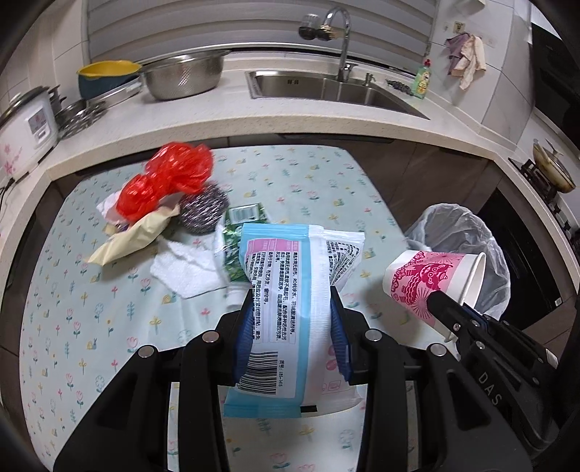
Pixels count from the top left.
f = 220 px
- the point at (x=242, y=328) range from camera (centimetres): 8.4
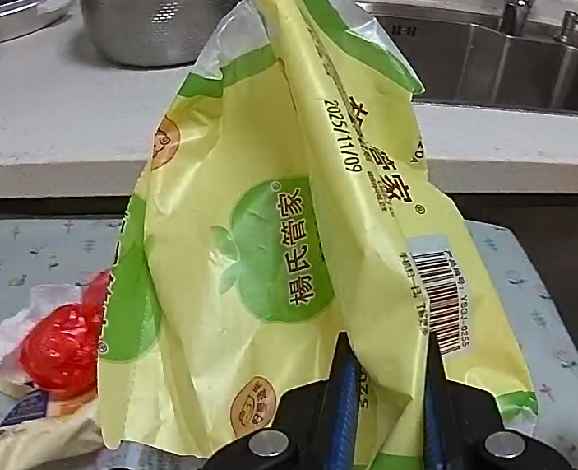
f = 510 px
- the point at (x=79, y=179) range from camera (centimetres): 44.7
